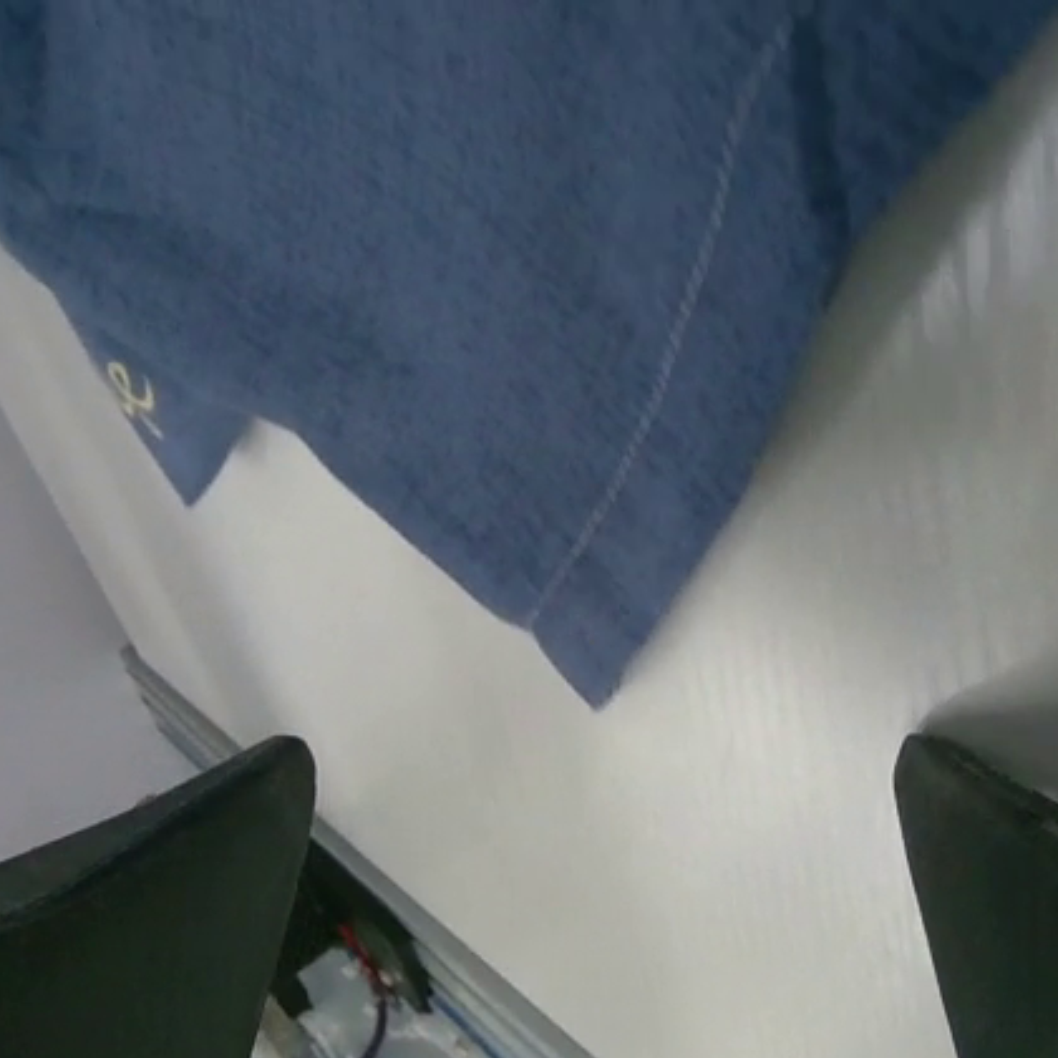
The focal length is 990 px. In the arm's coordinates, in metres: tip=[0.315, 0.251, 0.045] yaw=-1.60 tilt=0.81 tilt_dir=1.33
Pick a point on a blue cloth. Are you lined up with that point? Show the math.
Blue cloth: at (515, 253)
Spot straight below the gripper: (725, 659)
Offset right in the image ≈ -0.045 m
Offset up in the image ≈ 0.057 m
Image right, in the arm's axes = (cos(yaw), sin(yaw)) = (cos(-1.60), sin(-1.60)) = (-0.029, -1.000)
Image up, in the arm's axes = (-sin(yaw), cos(yaw)) = (1.000, -0.029)
Move = offset right · image right + offset up · image up = -0.045 · (-0.029, -1.000) + 0.057 · (1.000, -0.029) = (0.058, 0.043) m
Target = tip + move = (0.315, 0.251) + (0.058, 0.043) = (0.373, 0.294) m
Distance to move = √(0.058² + 0.043²) = 0.072 m
Lined up (within 0.02 m)? 0.072 ≥ 0.02, so no
